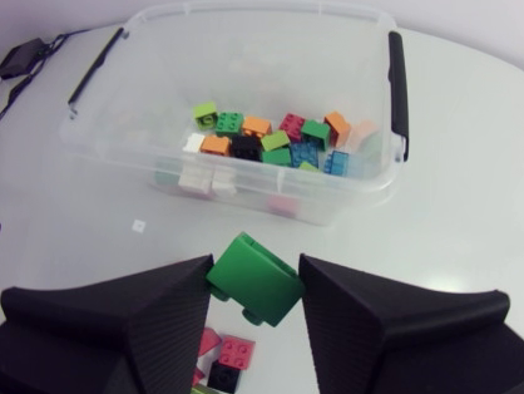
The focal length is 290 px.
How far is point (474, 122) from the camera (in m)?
0.339
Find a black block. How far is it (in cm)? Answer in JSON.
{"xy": [225, 375], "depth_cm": 25.4}
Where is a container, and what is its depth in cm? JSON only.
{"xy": [275, 58], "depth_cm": 28.9}
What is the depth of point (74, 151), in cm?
20.8
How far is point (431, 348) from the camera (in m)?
0.036
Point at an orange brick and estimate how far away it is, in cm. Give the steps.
Pixel: (334, 119)
Opposite edges: (334, 111), (343, 143)
Span in pixels = sqrt((343 - 334)^2 + (143 - 111)^2) = 33 px
Real span ≈ 4.1 cm
Depth = focal length * real span / span in pixels = 290 * 4.1 / 33 = 36.0 cm
